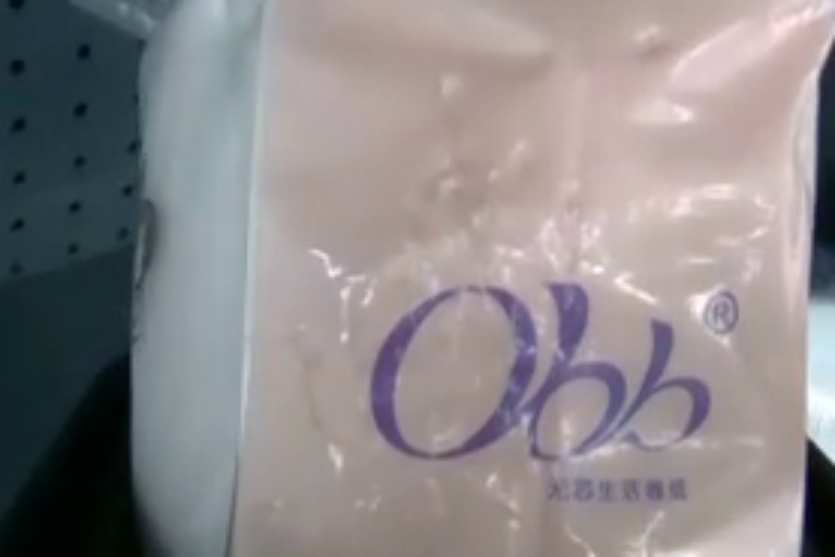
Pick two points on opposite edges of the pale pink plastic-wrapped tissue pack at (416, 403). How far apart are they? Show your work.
Real size ≈ 6.2 cm
Edges: (137, 403), (803, 403)
Size in pixels = 803 - 137 = 666 px
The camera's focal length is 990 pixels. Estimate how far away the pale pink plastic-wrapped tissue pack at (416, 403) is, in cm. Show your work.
Depth = focal length · real size / size in pixels = 990 · 6.2 / 666 = 9.2 cm
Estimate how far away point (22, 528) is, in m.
0.096
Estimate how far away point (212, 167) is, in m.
0.089
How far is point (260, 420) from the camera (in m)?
0.087
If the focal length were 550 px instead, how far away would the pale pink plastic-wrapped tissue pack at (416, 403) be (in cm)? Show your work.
Depth = focal length · real size / size in pixels = 550 · 6.2 / 666 = 5.1 cm
